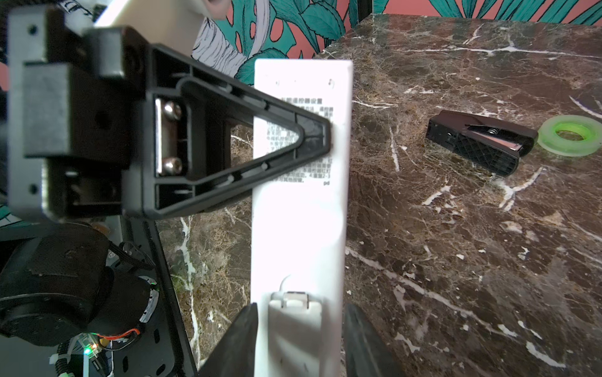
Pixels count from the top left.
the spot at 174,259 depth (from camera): 12.2 in
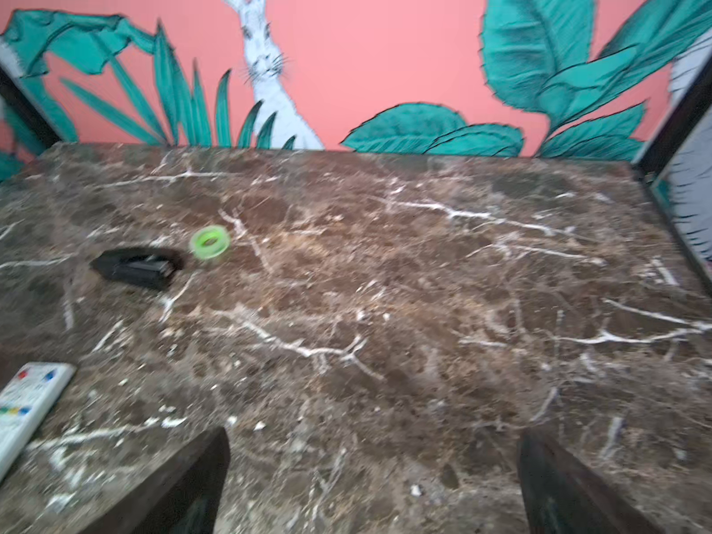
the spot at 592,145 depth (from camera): 20.1 in
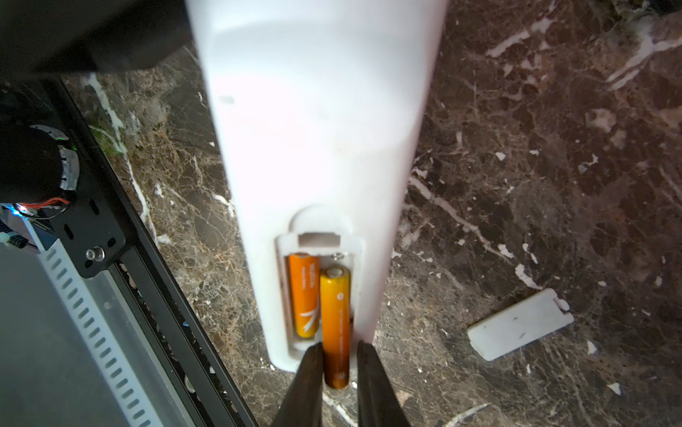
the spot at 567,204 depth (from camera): 6.1 in
